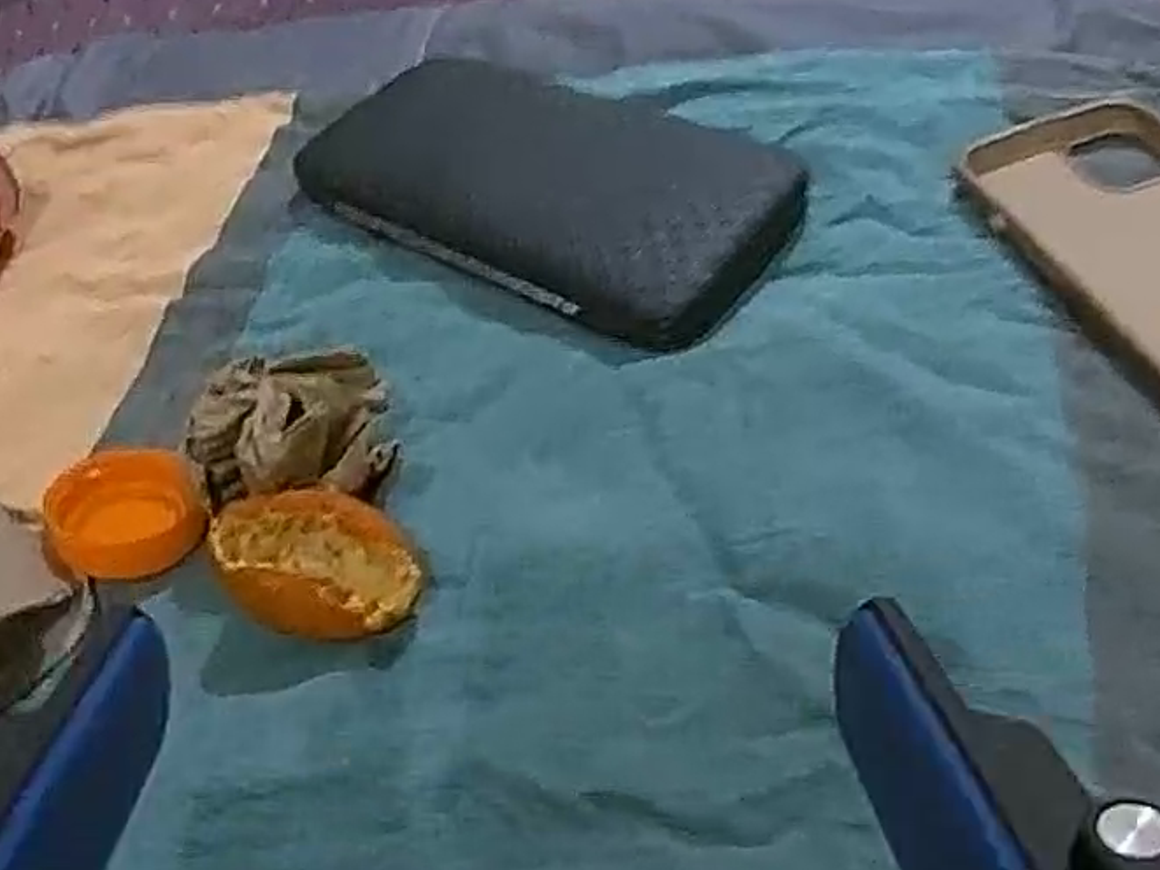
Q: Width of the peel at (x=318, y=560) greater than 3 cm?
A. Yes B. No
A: A. Yes
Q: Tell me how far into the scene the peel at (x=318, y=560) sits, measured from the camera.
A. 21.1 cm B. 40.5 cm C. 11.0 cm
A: A. 21.1 cm
